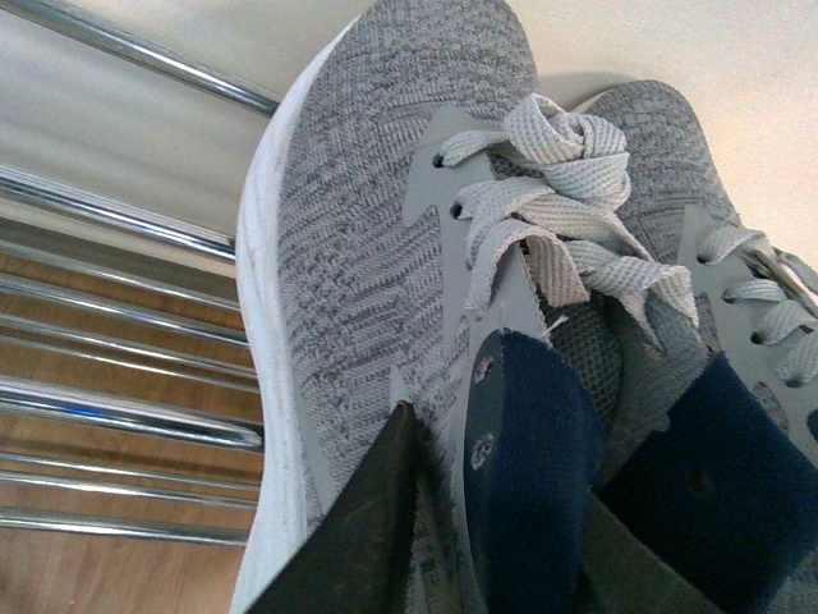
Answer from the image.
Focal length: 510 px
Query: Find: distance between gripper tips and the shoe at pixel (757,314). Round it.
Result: It's 9 cm.
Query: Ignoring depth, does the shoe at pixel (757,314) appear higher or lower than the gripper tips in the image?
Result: The shoe at pixel (757,314) is higher in the image.
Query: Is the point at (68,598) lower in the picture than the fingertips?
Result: Yes.
